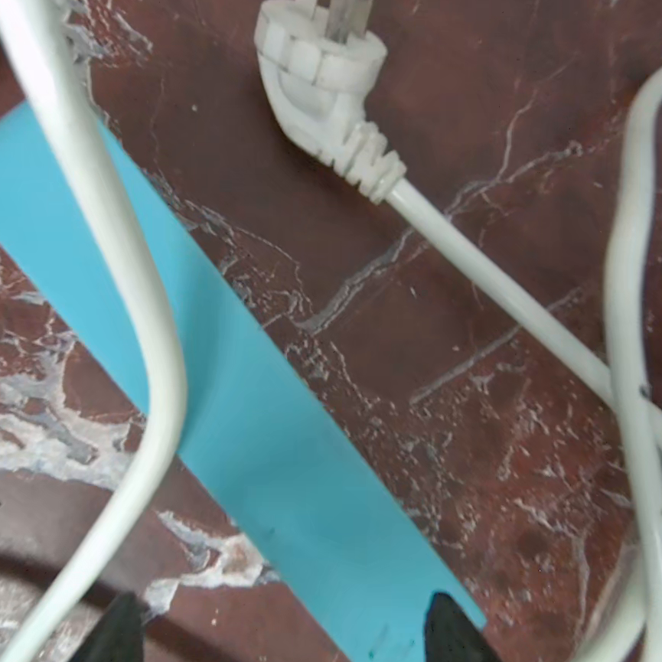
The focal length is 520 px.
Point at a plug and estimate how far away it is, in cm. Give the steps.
Location: (321, 53)
Edge pixels: (259, 67), (386, 53)
Size in the image = √((386 − 259)² + (67 − 53)²) = 128 px
Physical size ≈ 3.4 cm
Depth = focal length × physical size / size in the image = 520 × 3.4 / 128 = 13.8 cm
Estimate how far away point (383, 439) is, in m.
0.17
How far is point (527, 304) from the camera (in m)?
0.16
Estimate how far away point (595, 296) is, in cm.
17.4
